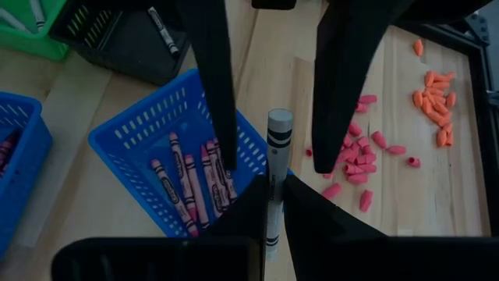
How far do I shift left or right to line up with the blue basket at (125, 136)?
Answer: Left 4.9 inches
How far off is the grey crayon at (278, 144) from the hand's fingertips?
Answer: 1.0 inches
